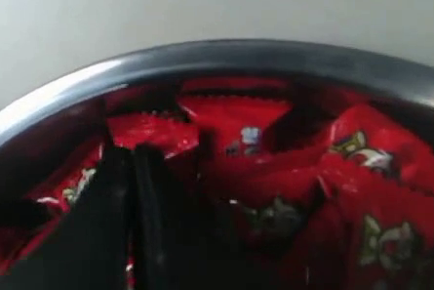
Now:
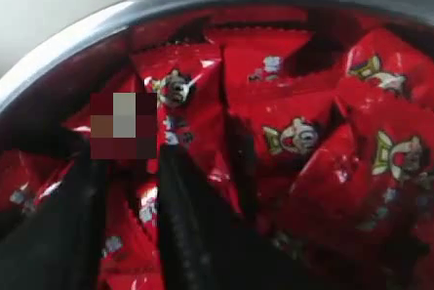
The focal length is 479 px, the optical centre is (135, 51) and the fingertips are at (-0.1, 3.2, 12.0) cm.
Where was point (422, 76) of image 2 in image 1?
[411, 155]
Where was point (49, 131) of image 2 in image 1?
[10, 203]
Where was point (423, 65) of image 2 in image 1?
[411, 144]
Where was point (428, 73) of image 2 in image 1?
[417, 153]
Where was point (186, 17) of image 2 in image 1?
[162, 83]
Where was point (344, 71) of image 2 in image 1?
[327, 146]
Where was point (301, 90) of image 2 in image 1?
[282, 167]
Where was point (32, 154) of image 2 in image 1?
out of view
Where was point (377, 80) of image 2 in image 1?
[363, 157]
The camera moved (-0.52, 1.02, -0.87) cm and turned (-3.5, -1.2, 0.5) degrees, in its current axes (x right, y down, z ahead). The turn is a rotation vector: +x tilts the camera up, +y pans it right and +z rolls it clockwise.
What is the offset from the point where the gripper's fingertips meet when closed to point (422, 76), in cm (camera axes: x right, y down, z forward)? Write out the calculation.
Match in image 1: (411, 155)
Lens distortion: small
Corrected for the turn = (411, 155) rotated by (3.5, 1.2, -0.5) degrees = (422, 123)
Disparity in y = 123 - 76 = 47 px
Pixels from centre = 123 - 51 = 72 px
Depth = (focal length * move down - pixels from centre * move ahead) / disparity = (479 * 1.02 - 72 * (-0.87)) / 47 = (488.58 - (-62.64)) / 47 = 551.22 / 47 = 11.7 cm
Right of the camera = (x - centre x) * depth / focal length = (422 - 135) * 11.7 / 479 = 7.0 cm
Down from the camera = (y - centre y) * depth / focal length = (76 - 51) * 11.7 / 479 = 0.6 cm
From the fingertips = (right, down, depth) - fingertips = (7.0, 0.6, 11.7) - (-0.1, 3.2, 12.0) = (7.1, -2.6, -0.3) cm
Between the fingers? no
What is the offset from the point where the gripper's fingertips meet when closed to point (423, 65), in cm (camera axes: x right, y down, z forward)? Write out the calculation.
Match in image 1: (411, 144)
Lens distortion: small
Corrected for the turn = (411, 144) rotated by (3.5, 1.2, -0.5) degrees = (422, 112)
Disparity in y = 112 - 65 = 47 px
Pixels from centre = 112 - 51 = 61 px
Depth = (focal length * move down - pixels from centre * move ahead) / disparity = (479 * 1.02 - 61 * (-0.87)) / 47 = (488.58 - (-53.07)) / 47 = 541.65 / 47 = 11.5 cm
Right of the camera = (x - centre x) * depth / focal length = (423 - 135) * 11.5 / 479 = 6.9 cm
Down from the camera = (y - centre y) * depth / focal length = (65 - 51) * 11.5 / 479 = 0.3 cm
From the fingertips = (right, down, depth) - fingertips = (6.9, 0.3, 11.5) - (-0.1, 3.2, 12.0) = (7.0, -2.9, -0.5) cm
Between the fingers? no
